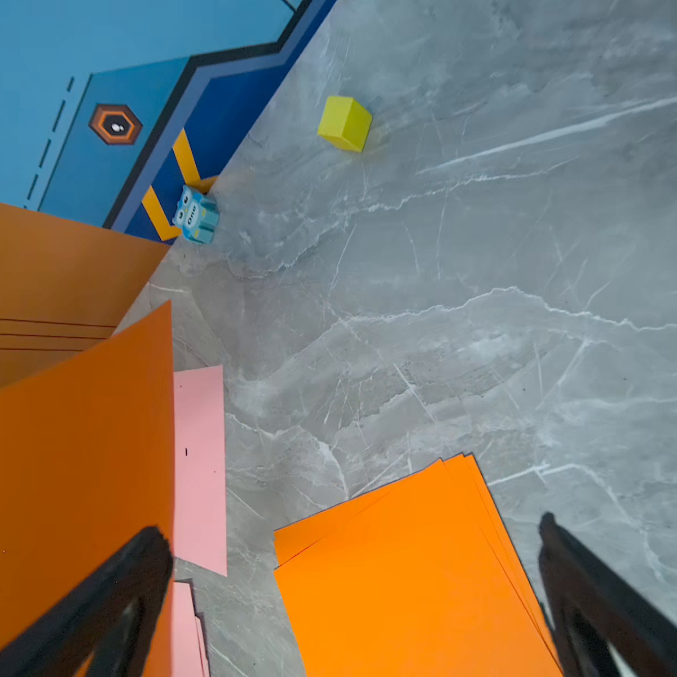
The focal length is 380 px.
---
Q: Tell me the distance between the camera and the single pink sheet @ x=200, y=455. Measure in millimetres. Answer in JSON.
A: {"result_mm": 448}
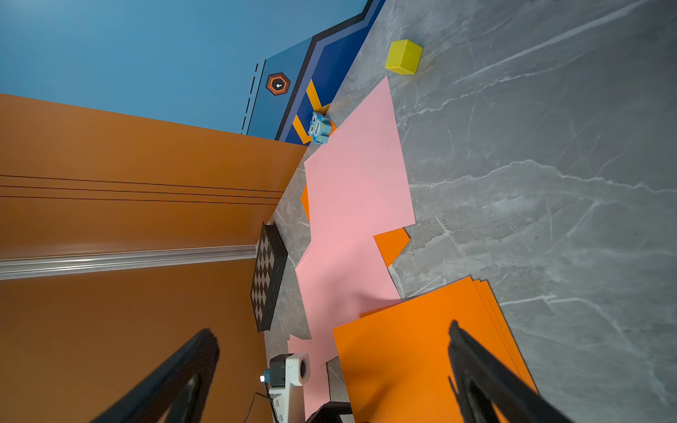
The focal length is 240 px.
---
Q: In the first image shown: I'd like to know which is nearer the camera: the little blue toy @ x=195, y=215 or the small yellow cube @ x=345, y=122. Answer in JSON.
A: {"result": "small yellow cube"}
